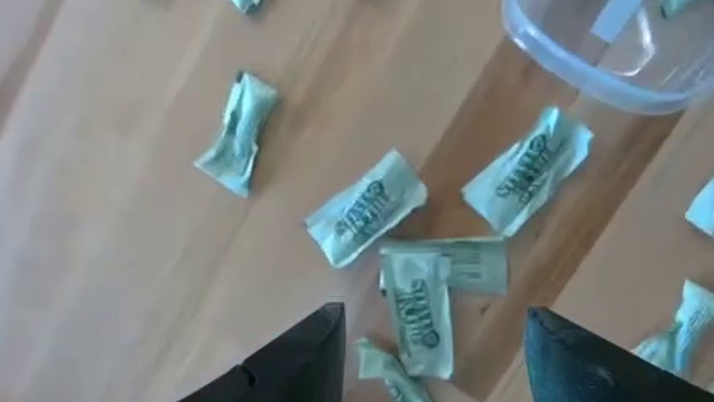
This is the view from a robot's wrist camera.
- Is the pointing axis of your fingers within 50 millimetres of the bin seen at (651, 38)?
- no
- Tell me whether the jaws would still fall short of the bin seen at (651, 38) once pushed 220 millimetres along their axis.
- no
